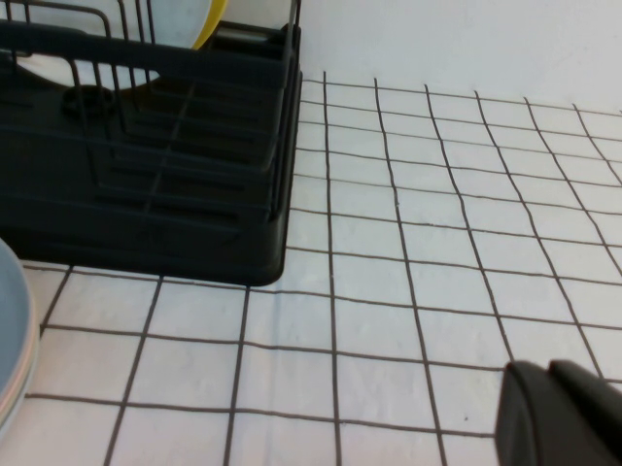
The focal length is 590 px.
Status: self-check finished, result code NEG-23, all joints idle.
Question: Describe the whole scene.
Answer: A black dish rack holding a pale plate with a yellow rim stands on a white surface marked with a grid of dark lines. Part of a round, bluish object with a pale rim shows at the left edge. A dark, blurry part of what looks like the gripper is in the bottom right corner.

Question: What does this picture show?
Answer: It shows a black dish rack on a white surface with a dark grid pattern, with part of a round bluish object at the left edge.

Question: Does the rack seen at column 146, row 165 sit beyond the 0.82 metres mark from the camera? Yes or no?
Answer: no

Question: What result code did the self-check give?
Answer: NEG-23

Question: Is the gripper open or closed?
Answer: It isn't clear, because only a dark, blurry part of it is in view.

